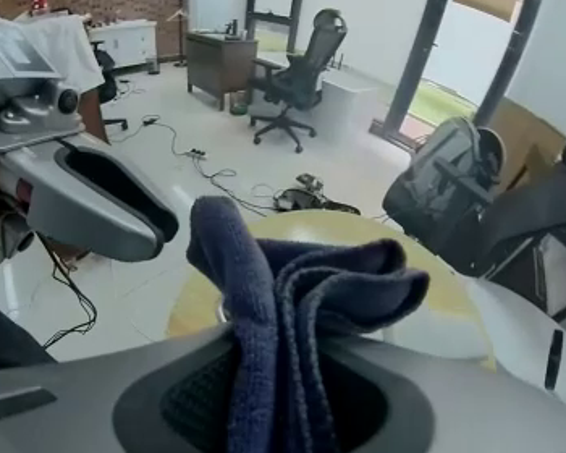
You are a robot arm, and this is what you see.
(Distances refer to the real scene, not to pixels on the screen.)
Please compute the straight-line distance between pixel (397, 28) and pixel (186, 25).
341 cm.
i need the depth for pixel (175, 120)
220 cm.
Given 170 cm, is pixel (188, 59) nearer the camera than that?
No.
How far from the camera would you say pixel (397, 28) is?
185 cm.
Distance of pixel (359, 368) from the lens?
7 cm.
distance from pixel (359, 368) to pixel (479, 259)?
108 cm.
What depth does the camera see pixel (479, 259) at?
83 cm.
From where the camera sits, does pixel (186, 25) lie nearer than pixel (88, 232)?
No.
